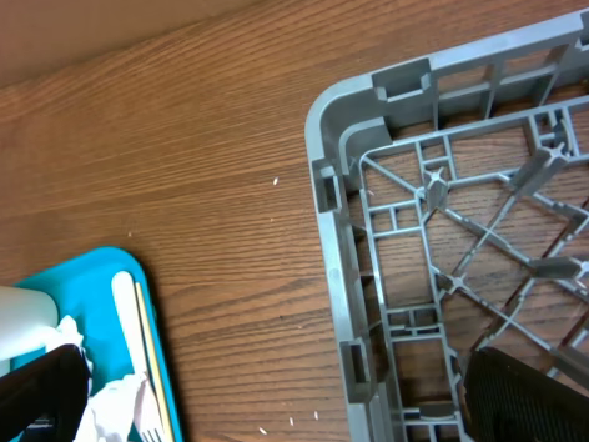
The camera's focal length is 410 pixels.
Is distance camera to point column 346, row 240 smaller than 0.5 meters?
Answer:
yes
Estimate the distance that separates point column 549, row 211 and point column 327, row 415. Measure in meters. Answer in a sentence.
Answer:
It comes to 0.206 meters.
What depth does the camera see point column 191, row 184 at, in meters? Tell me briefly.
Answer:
Somewhere near 0.364 meters.
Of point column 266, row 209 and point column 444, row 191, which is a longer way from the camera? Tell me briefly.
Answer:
Farther: point column 266, row 209
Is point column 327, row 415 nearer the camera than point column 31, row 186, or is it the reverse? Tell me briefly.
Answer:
Point column 327, row 415, I think.
